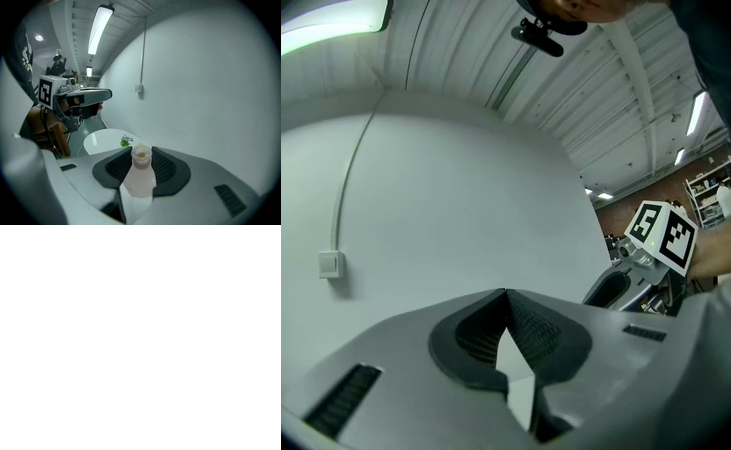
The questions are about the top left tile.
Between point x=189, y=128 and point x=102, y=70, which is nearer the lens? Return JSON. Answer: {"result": "point x=189, y=128"}
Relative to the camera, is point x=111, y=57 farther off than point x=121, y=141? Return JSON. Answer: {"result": true}
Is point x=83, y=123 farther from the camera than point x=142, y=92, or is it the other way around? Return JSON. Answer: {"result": "point x=83, y=123"}
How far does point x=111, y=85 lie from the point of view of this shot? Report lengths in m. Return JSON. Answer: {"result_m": 1.47}
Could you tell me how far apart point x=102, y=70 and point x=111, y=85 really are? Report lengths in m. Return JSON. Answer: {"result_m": 1.86}
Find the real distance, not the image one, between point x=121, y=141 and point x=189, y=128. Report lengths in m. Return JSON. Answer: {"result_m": 0.54}
